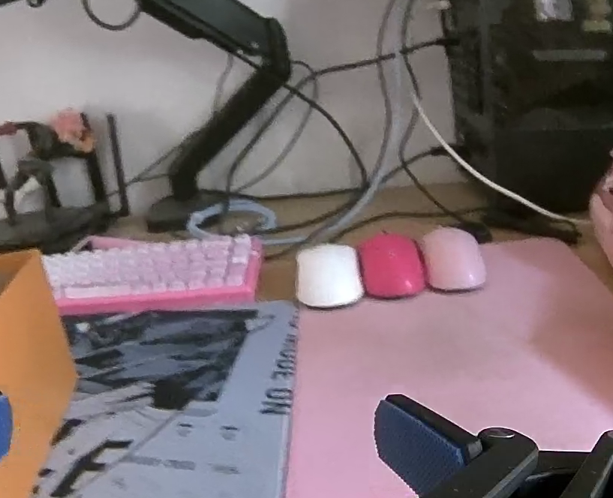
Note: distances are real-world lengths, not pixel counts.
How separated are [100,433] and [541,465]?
1.109ft

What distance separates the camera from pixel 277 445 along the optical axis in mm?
337

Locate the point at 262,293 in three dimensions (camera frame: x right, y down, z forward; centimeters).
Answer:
(-4.1, 4.2, 53.1)

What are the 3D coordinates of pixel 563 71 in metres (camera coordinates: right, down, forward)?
(0.302, -0.199, 0.579)

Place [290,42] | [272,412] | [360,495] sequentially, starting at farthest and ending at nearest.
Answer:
[290,42] → [272,412] → [360,495]

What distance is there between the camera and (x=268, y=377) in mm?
407

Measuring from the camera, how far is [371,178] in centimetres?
79.4

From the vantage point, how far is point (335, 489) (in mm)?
299

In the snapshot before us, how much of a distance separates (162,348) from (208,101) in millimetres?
422

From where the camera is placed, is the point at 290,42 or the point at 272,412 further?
the point at 290,42

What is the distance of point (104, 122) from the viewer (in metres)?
0.770

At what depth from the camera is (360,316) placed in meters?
0.474

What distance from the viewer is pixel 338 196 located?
77.4 cm

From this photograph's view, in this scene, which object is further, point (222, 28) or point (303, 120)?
point (303, 120)

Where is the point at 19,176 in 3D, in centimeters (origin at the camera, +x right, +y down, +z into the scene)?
(-40.8, -10.8, 73.5)

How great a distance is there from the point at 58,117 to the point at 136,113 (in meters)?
0.116

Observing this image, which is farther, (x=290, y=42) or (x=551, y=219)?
(x=290, y=42)

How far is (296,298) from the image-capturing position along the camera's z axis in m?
0.515

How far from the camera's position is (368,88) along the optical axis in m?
0.751

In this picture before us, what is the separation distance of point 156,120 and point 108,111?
74 mm

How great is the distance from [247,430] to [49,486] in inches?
5.24

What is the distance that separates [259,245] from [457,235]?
0.204 meters

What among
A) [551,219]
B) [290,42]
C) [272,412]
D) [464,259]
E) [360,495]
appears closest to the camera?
[360,495]
